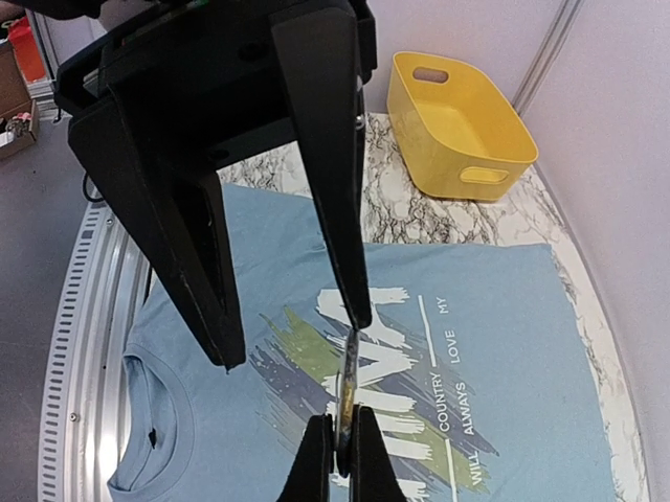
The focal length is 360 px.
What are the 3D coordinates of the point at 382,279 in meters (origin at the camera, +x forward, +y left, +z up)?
(0.465, -0.073, -0.040)

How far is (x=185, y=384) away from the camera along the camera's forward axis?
34.8cm

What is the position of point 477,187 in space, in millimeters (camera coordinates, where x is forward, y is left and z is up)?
(541, -243, 99)

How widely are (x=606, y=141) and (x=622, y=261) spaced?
0.22 m

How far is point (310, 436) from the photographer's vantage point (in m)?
0.08

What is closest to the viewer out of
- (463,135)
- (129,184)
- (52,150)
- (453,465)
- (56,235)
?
(129,184)

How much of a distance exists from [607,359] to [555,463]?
0.688 ft

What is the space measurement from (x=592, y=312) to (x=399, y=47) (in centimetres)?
60.5

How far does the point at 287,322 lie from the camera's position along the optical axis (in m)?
0.41

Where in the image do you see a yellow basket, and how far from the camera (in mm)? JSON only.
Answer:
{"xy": [455, 126], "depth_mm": 690}

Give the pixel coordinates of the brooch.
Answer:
[348,397]

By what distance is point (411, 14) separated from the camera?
0.57 meters

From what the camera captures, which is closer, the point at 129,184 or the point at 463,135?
the point at 129,184

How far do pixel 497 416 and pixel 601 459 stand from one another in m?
0.21

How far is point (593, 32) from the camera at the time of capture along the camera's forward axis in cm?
48.2

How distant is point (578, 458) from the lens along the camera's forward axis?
35.2cm

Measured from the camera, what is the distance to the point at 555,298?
0.49 m

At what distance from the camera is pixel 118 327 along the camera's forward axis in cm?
38.2

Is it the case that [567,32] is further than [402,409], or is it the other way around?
[567,32]
